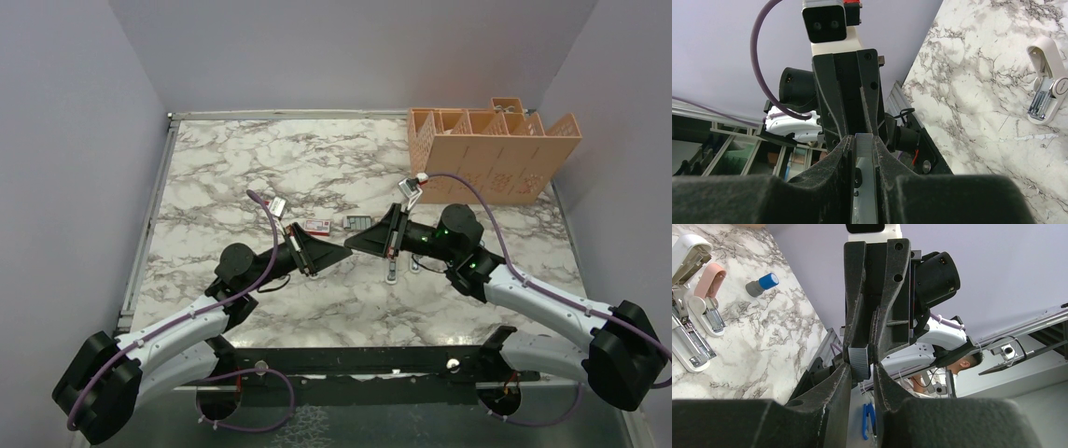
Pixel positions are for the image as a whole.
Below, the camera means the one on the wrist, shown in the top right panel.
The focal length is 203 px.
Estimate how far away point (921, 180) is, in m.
0.033
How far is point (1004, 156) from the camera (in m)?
0.305
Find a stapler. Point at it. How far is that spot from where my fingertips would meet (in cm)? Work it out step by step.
Where the fingertips would meet: at (863, 139), depth ≈ 14.9 cm
Stapler: at (1045, 84), depth ≈ 25.7 cm
Ahead = object depth - fingertip depth = 25.7 - 14.9 = 10.8 cm
Right of the fingertips ≈ 22.8 cm
Down from the fingertips ≈ -5.6 cm
Straight-line distance = √(ahead² + right² + down²) = √(10.8² + 22.8² + (-5.6)²) = 25.8 cm
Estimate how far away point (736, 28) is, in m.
0.582
